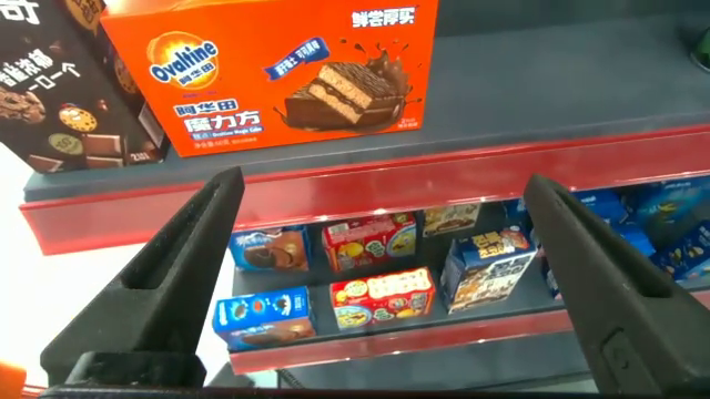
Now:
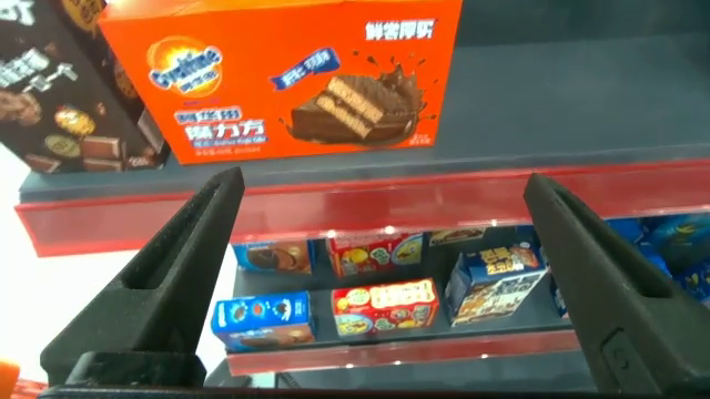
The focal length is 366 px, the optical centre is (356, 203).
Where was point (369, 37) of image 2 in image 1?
[356, 24]
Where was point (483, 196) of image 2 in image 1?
[470, 174]
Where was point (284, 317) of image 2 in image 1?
[284, 312]
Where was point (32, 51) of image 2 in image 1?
[38, 50]
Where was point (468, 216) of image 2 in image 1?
[458, 194]
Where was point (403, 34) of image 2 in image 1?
[387, 21]
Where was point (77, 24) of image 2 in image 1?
[80, 23]
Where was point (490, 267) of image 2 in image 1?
[483, 251]
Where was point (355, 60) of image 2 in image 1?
[343, 48]
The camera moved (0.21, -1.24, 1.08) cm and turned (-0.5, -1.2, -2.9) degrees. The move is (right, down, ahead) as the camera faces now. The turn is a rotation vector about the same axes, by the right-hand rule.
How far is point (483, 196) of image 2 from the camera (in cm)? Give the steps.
Match in image 1: (470, 174)
Lens distortion: small
With the camera's turn undone = (470, 174) rotated by (0.5, 1.2, 2.9) degrees = (480, 177)
Shift in y = 177 - 196 = -19 px
Pixels from centre = 177 - 203 = -26 px
Depth = (focal length * move down - pixels from centre * move ahead) / shift = (366 * (-1.24) - (-26) * 1.08) / (-19) = (-453.84 - (-28.08)) / (-19) = -425.76 / (-19) = 22.4 cm
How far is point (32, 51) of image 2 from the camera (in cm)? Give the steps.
Match in image 1: (38, 50)
Lens distortion: small
With the camera's turn undone = (38, 50) rotated by (0.5, 1.2, 2.9) degrees = (58, 33)
Shift in x = 58 - 32 = 26 px
Pixels from centre = 58 - 356 = -298 px
Depth = (focal length * move right - pixels from centre * move ahead) / shift = (366 * 0.21 - (-298) * 1.08) / 26 = (76.86 - (-321.84)) / 26 = 398.7 / 26 = 15.3 cm
